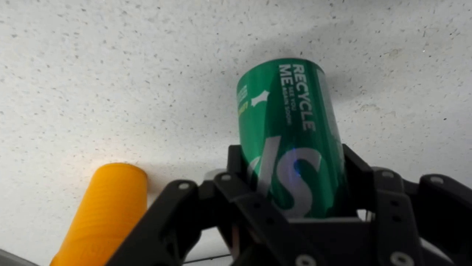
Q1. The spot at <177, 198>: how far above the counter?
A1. 5.1 inches

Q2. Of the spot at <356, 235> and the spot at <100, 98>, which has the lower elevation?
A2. The spot at <100, 98>

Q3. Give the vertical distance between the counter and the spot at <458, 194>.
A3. 5.6 inches

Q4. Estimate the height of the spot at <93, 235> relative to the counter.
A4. 3.3 inches

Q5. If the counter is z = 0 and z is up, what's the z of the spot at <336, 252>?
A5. 6.3 inches

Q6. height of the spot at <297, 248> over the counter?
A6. 6.3 inches

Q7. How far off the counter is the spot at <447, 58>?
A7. 0.0 inches

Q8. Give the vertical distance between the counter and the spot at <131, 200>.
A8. 1.7 inches

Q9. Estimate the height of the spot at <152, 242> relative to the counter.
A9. 5.9 inches

